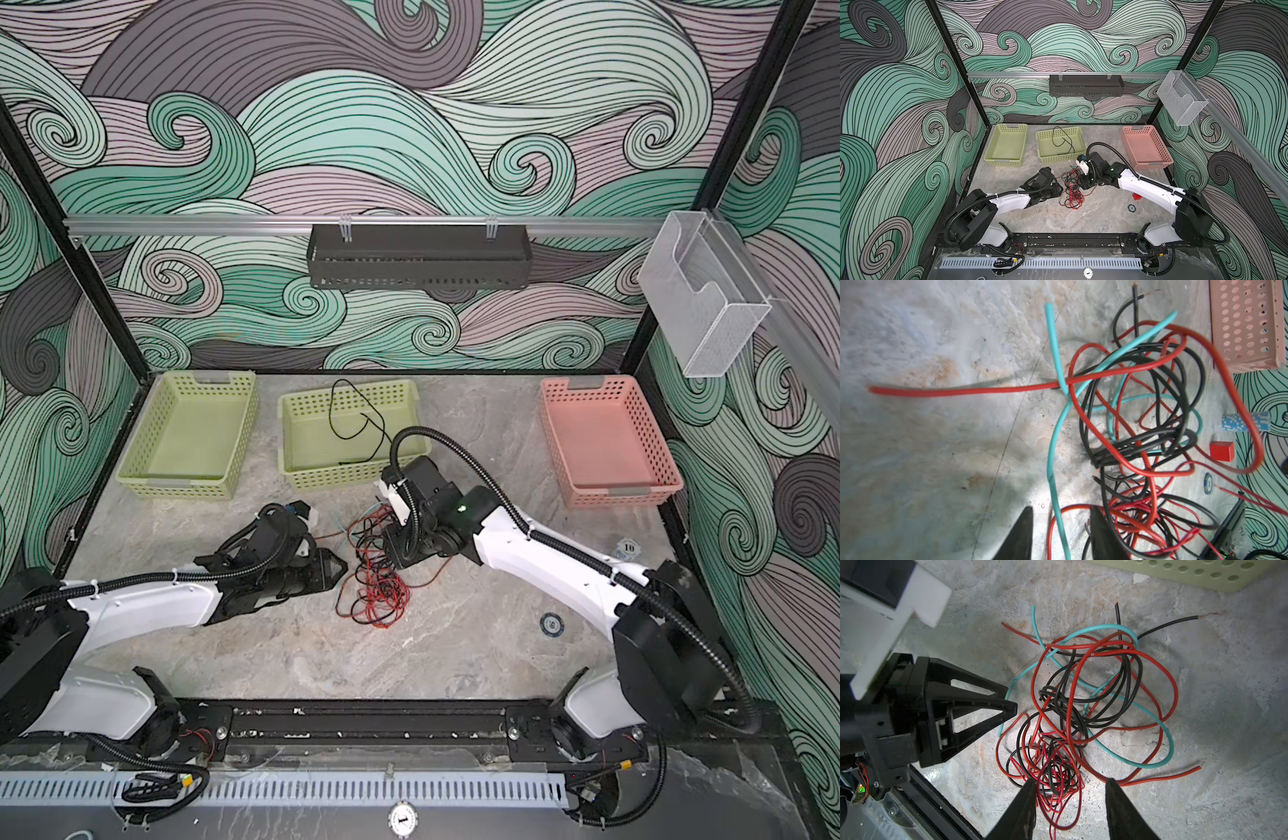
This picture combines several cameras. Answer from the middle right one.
> fingertips—the small red block at (1222, 451) distance? Give it in inches.
15.3 inches
